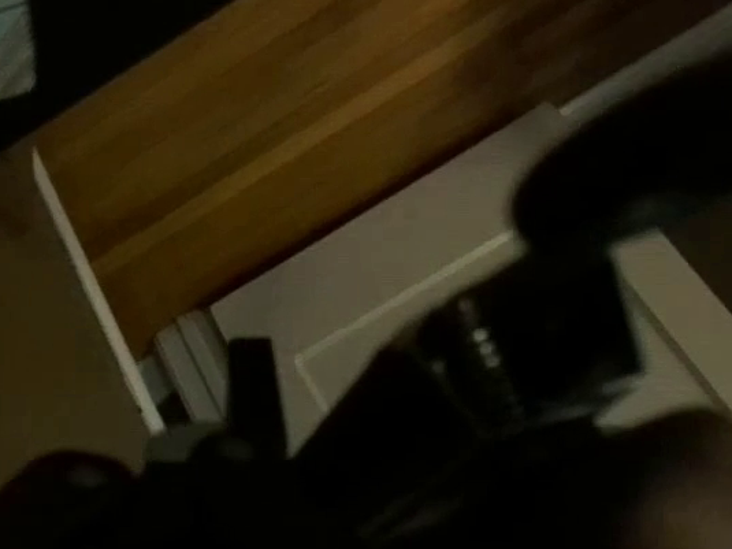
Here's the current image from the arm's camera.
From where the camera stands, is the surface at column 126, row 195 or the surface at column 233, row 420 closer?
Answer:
Going with the surface at column 233, row 420.
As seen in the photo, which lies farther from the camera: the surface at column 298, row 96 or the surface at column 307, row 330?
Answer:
The surface at column 307, row 330 is further.
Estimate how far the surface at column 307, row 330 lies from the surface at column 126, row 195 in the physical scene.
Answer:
Close to 52 cm.
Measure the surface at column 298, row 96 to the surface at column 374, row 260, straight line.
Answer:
It's about 46 cm.
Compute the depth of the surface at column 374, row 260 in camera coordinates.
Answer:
Roughly 204 cm from the viewpoint.
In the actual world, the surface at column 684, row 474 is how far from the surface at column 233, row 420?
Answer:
5 cm
